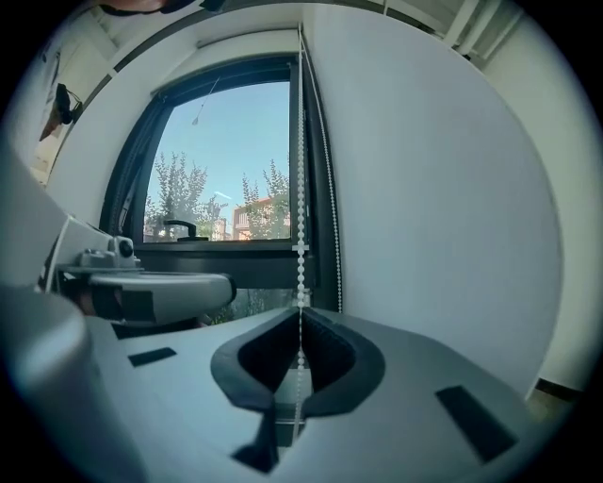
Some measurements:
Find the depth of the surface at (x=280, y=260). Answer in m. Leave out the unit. 0.273
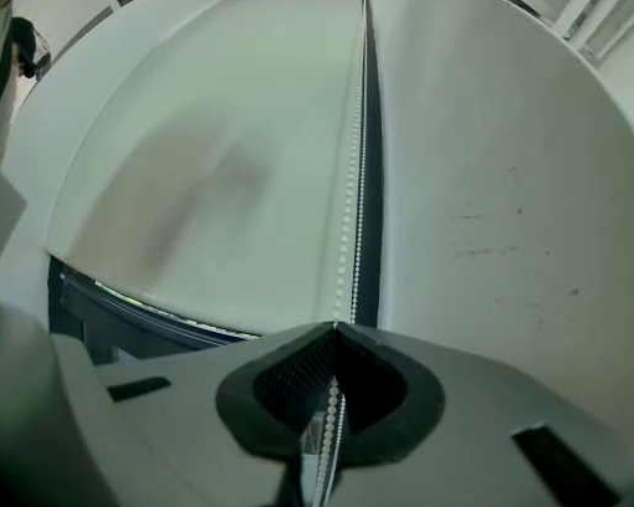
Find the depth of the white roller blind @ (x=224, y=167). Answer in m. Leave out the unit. 0.229
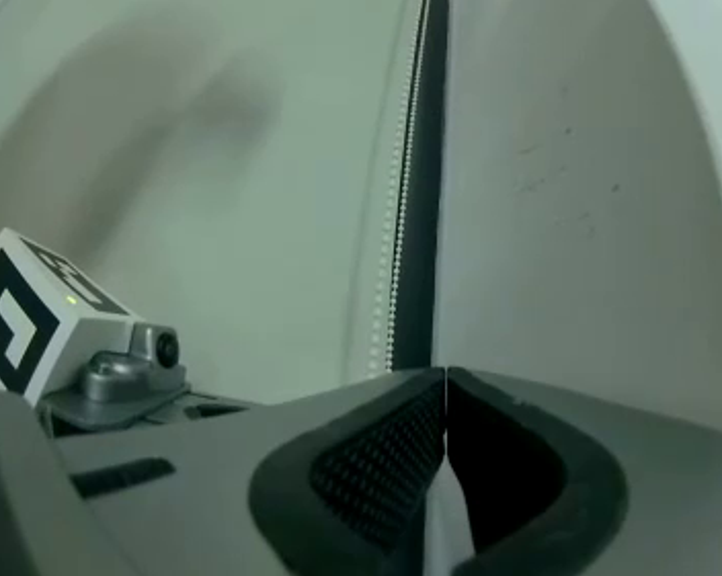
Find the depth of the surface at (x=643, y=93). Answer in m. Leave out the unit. 0.048
